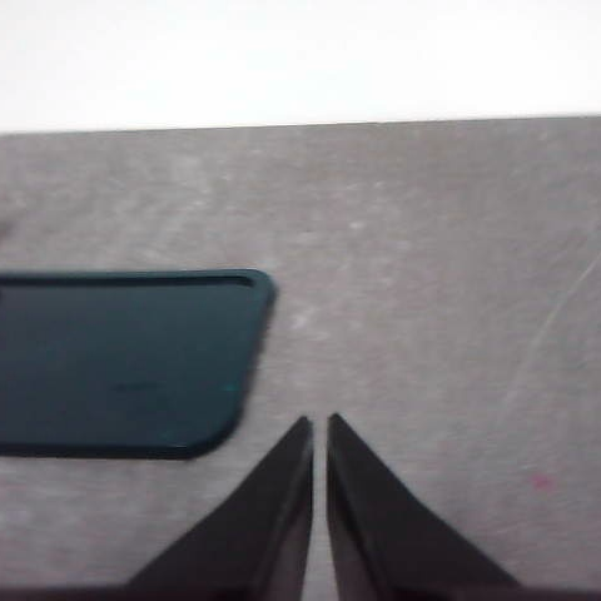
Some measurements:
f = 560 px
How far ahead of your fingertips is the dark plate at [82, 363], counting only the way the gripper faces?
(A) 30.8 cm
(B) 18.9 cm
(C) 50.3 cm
B
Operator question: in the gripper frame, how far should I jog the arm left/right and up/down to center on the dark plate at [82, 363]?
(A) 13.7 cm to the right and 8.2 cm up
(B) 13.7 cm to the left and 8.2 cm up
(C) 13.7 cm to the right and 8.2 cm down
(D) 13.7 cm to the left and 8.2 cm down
D
